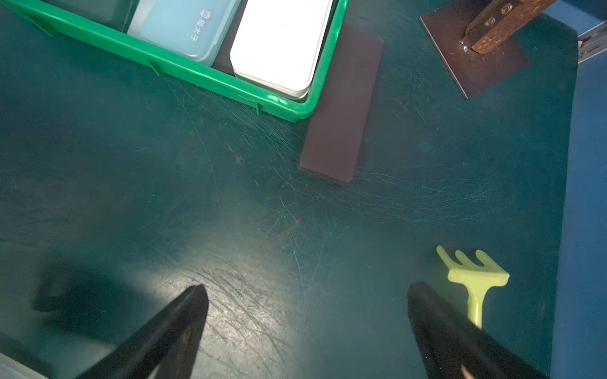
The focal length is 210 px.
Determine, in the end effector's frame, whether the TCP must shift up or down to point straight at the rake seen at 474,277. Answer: down
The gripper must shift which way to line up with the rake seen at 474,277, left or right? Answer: right
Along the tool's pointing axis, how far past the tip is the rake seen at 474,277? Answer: ~116 millimeters
